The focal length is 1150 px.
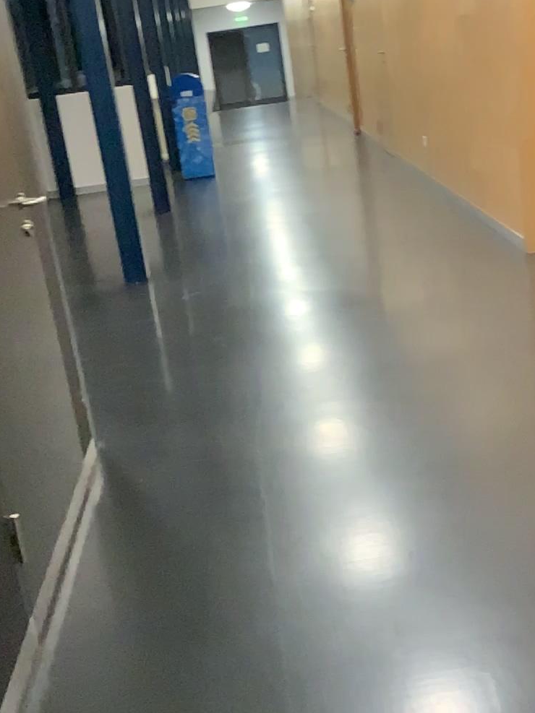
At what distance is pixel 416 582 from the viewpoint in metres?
2.97

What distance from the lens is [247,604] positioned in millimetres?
2990

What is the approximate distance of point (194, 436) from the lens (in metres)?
4.29

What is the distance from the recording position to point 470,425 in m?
4.00

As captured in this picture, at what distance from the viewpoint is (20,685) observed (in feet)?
8.95

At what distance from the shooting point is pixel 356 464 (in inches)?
151

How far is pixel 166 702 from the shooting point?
2599mm

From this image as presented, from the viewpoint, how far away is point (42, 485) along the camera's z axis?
3732 mm

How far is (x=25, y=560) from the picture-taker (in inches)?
131
